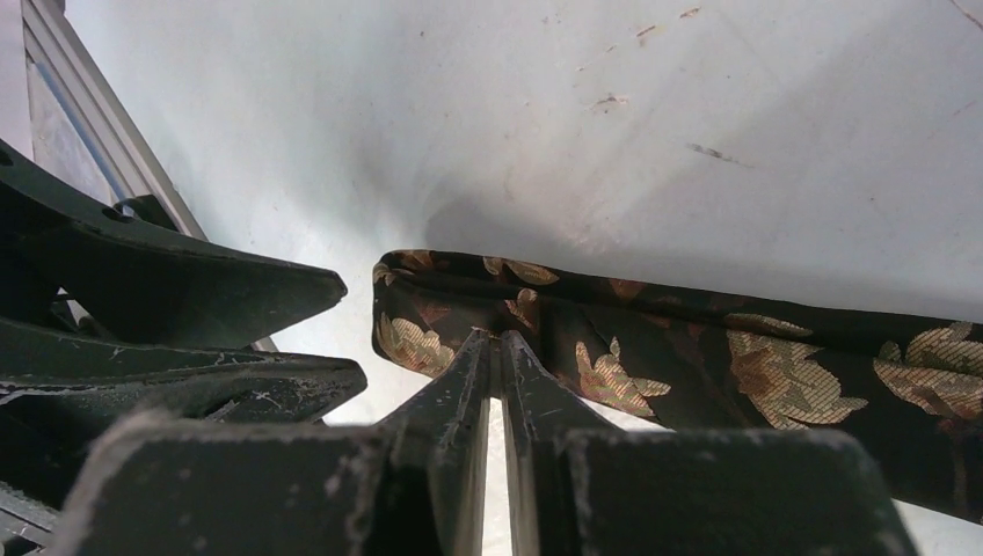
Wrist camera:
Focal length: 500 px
The gripper must shift which way to line up with the fabric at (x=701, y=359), left or right?
A) left
B) right
B) right
